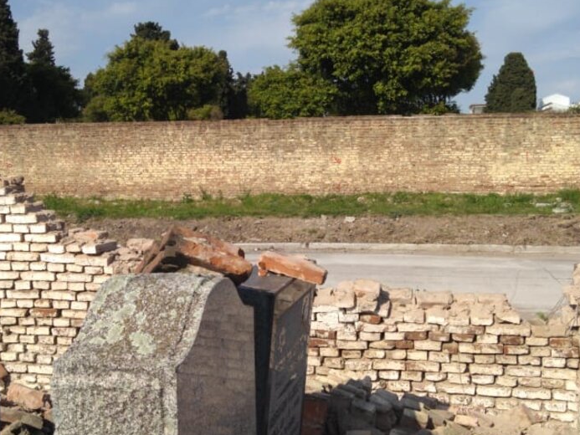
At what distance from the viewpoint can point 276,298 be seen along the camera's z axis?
3.83 meters

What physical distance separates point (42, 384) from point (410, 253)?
10.5 meters

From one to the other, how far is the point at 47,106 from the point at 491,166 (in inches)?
1028

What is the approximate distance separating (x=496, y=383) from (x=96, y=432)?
4.10 meters

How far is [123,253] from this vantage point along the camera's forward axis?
658 centimetres

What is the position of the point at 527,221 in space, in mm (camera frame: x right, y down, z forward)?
(5400, 89, 17041)

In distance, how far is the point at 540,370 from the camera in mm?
5828

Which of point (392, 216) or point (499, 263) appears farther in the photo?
point (392, 216)

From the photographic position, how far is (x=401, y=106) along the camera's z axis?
29291mm

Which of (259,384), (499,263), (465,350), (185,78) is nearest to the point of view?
(259,384)

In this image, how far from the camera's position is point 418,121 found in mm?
19992

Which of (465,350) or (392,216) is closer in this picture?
(465,350)

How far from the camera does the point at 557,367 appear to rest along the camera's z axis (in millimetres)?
5802

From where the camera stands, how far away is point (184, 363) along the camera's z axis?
2.53m

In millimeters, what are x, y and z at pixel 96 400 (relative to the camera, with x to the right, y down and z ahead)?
(-678, 642, 2555)

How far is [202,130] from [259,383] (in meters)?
17.4

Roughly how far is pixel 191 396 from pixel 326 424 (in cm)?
260

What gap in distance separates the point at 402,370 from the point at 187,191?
15464 millimetres

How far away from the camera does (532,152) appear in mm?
19740

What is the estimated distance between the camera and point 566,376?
5807 mm

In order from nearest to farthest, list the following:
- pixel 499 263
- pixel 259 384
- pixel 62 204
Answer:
1. pixel 259 384
2. pixel 499 263
3. pixel 62 204

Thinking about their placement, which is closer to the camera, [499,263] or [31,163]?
[499,263]

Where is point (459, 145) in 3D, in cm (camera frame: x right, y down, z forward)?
(451, -192, 1992)
